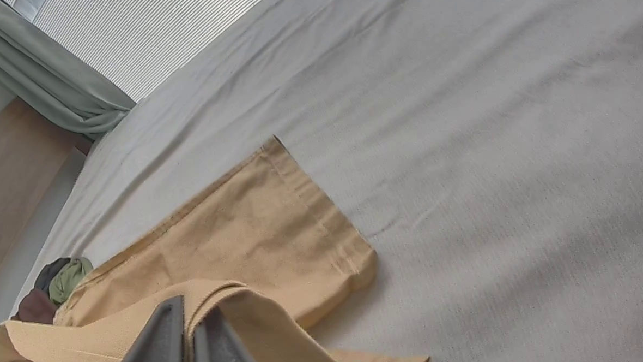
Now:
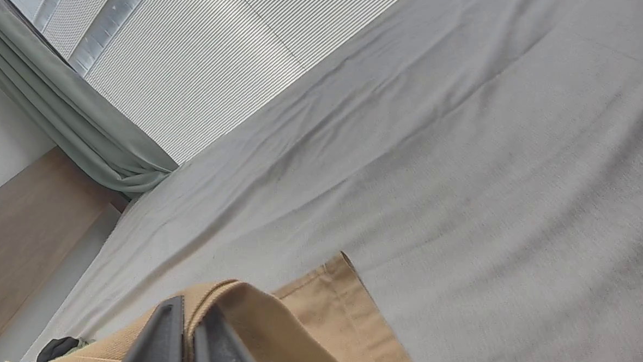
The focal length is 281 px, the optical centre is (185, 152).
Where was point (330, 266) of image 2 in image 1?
[266, 146]
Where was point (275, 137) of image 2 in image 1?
[223, 65]
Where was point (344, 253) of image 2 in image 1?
[276, 136]
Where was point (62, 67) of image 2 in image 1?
[14, 17]
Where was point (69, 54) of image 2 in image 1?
[13, 0]
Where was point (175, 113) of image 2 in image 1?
[130, 53]
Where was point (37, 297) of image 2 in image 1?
[21, 242]
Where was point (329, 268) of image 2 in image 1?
[265, 148]
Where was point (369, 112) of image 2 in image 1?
[300, 37]
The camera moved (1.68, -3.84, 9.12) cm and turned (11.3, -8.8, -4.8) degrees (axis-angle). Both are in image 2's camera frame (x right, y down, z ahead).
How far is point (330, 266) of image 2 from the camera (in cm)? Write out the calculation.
Same point in image 1: (266, 146)
Lens distortion: too large to triangulate
Depth by eye ≈ 25.0 cm
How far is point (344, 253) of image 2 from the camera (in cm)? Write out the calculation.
Same point in image 1: (276, 136)
Lens distortion: too large to triangulate
Depth by eye ≈ 25.5 cm
